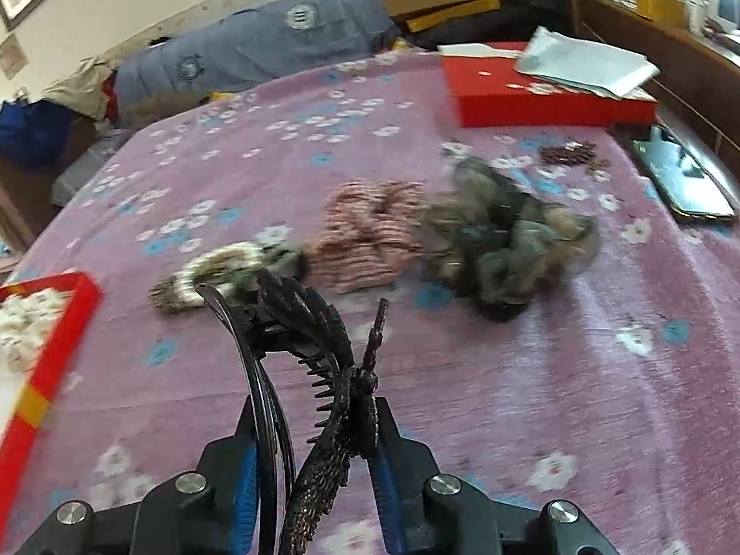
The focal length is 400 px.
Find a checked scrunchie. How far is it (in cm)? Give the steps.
Position in the image: (371, 238)
Opposite edges: (317, 236), (416, 236)
Apparent size = 416 - 317 = 99 px
Real size ~ 6.1 cm
Distance = focal length * real size / apparent size = 400 * 6.1 / 99 = 24.6 cm
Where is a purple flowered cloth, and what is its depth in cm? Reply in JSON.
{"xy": [612, 440], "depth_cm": 14.0}
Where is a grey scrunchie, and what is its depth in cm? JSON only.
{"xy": [508, 245], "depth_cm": 18.5}
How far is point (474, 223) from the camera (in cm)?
20.5
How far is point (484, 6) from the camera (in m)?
0.88
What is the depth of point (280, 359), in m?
0.23
